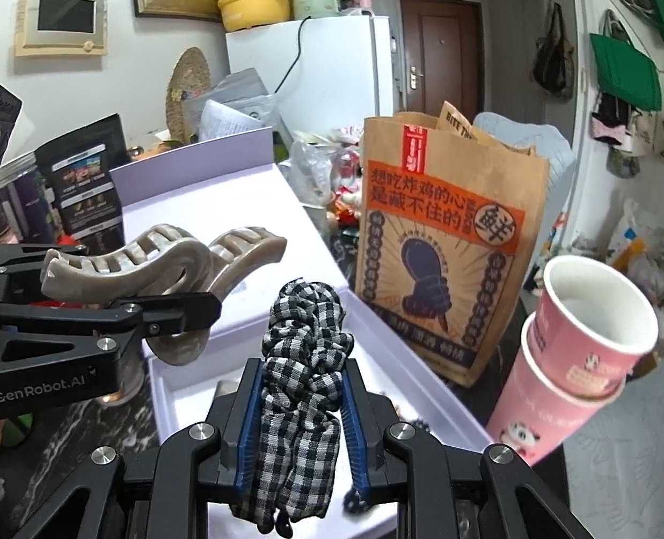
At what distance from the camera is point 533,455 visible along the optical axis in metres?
0.185

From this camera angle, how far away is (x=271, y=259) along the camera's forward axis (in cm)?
17.4

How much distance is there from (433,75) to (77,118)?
3.590 metres

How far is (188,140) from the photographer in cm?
61.4

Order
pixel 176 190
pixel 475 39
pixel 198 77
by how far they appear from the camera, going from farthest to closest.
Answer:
pixel 475 39, pixel 198 77, pixel 176 190

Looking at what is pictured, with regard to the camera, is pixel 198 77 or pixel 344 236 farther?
pixel 198 77

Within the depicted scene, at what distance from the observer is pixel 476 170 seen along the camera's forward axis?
211mm

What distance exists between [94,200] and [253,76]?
0.348 meters

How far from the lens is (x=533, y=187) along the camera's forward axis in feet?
0.630

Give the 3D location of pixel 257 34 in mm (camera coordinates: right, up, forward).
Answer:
(-207, 721, 805)

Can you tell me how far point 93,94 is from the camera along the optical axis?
48.2cm

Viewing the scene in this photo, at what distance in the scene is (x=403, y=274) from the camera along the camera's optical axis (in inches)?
11.90

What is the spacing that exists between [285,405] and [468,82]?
395.5cm

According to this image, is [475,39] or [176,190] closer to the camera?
[176,190]

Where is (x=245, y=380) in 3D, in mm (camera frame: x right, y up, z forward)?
(-27, -35, 98)

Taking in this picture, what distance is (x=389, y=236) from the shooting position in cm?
29.4

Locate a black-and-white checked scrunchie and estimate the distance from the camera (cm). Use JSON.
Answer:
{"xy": [303, 370], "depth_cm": 10.2}

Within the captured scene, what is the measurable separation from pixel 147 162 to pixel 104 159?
0.211ft
